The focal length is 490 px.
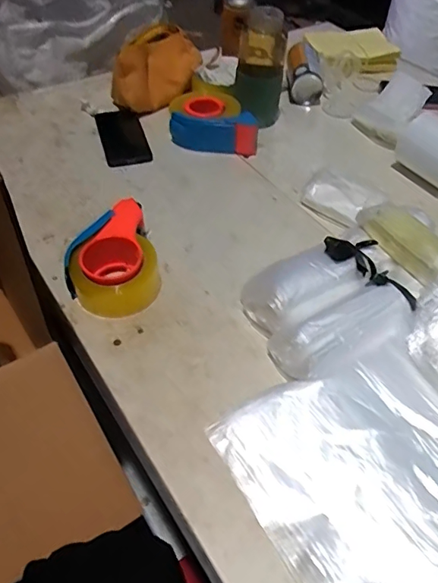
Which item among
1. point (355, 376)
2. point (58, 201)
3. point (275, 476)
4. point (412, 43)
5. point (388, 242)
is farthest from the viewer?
point (412, 43)

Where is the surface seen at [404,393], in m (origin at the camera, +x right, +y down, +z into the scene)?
(0.200, 0.110, 0.524)

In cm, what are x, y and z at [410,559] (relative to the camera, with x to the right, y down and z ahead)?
(16.7, 23.5, 42.4)

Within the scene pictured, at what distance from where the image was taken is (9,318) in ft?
3.351

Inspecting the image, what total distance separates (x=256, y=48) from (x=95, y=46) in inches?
13.55

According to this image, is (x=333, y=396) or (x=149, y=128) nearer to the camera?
(x=333, y=396)

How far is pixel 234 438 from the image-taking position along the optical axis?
516 mm

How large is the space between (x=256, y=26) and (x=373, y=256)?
50.5 cm

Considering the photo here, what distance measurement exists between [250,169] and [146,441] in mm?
522

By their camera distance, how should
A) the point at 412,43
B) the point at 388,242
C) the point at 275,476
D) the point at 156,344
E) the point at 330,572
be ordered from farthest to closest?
the point at 412,43
the point at 388,242
the point at 156,344
the point at 275,476
the point at 330,572

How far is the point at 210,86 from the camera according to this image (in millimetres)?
964

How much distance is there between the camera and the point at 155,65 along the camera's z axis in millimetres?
947

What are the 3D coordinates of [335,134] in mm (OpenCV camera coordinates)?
(229, -308, 966)

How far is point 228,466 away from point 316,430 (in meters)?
0.097

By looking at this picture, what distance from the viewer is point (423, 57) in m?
1.990

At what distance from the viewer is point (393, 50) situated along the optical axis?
1138mm

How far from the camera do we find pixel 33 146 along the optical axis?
2.903 feet

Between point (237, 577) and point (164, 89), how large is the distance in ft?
2.804

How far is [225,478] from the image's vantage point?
49.0 cm

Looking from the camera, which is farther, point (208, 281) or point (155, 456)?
point (208, 281)

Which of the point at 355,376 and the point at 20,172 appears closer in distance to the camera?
the point at 355,376

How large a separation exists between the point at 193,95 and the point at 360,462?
72.4 centimetres

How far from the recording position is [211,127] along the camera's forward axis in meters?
0.865
